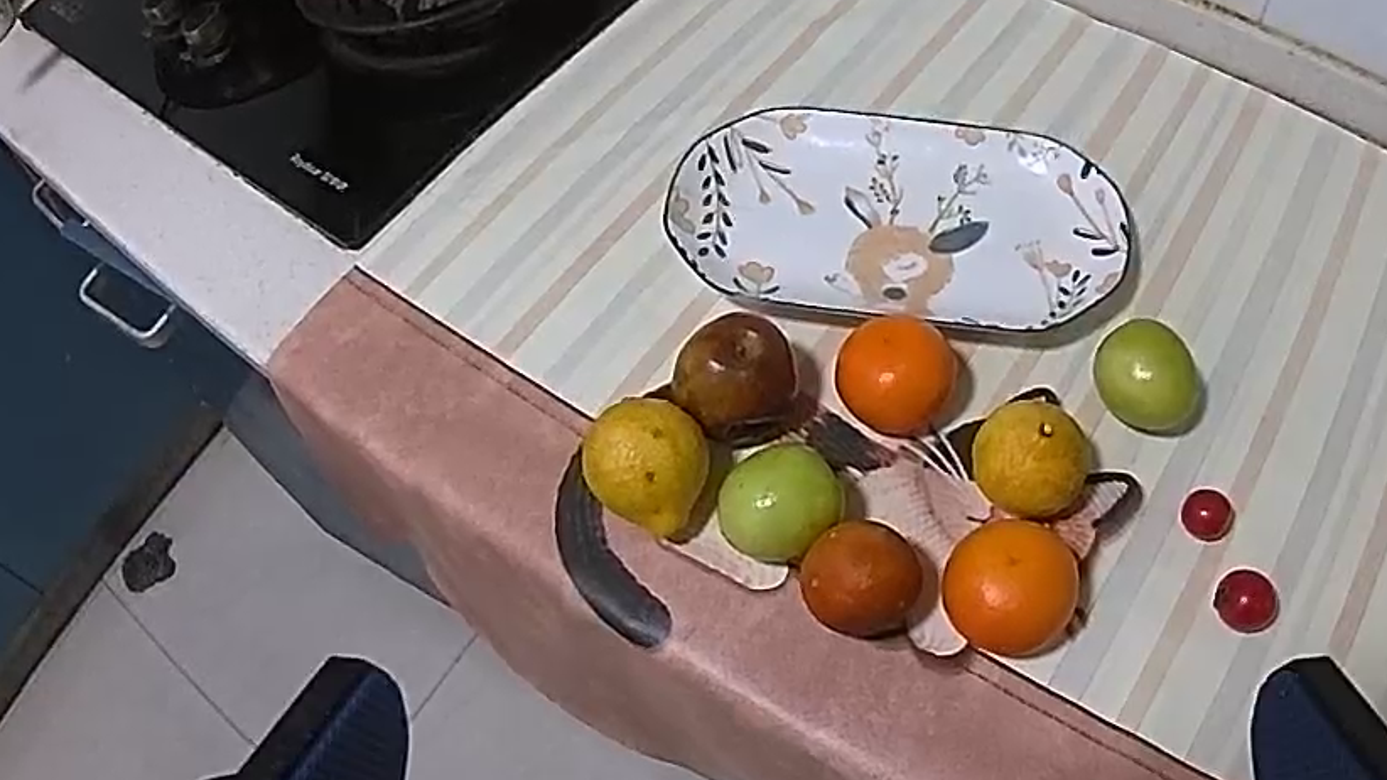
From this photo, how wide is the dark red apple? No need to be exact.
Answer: 0.06 metres
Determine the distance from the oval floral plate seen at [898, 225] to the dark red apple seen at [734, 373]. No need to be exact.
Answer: 0.17 metres
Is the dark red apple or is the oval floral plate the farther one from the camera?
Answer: The oval floral plate
